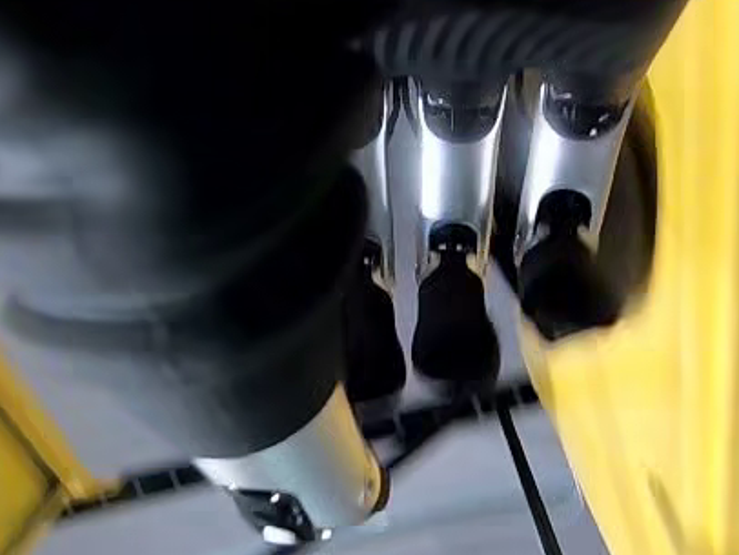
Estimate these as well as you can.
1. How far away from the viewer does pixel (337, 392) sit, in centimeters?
10.4
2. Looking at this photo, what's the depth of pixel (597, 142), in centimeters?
14.3
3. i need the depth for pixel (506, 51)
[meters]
0.082
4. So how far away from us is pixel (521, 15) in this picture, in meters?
0.076
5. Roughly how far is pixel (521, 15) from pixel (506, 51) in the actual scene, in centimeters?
0.6
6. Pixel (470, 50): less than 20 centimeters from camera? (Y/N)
Y
